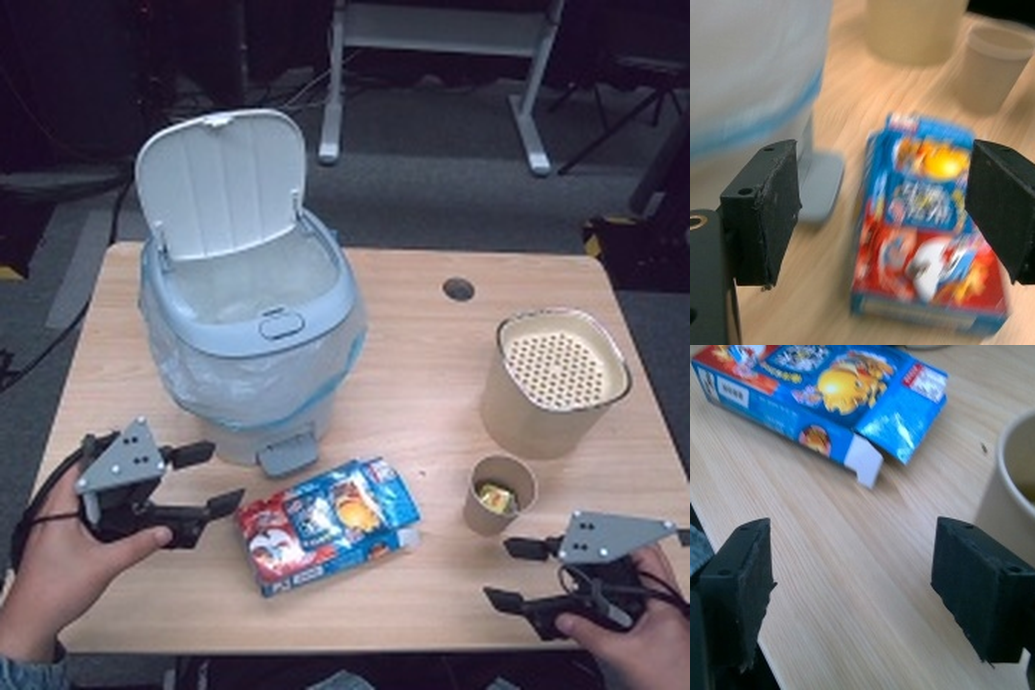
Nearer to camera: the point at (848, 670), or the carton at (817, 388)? The point at (848, 670).
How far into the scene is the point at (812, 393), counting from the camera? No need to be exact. 22 centimeters.
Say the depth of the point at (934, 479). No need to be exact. 23 centimeters.
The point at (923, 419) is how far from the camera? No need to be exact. 23 centimeters.
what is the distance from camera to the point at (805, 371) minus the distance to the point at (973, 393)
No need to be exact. -4 centimeters.
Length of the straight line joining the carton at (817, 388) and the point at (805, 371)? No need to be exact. 2 centimeters.
